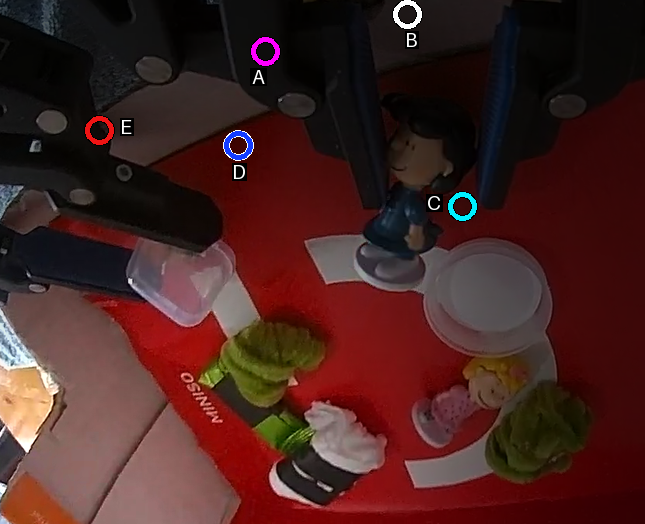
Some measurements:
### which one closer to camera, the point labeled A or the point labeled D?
point labeled A

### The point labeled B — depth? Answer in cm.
9.1

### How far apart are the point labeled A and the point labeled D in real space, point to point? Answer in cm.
8.5

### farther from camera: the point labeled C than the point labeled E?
yep

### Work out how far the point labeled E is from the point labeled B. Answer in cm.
7.4

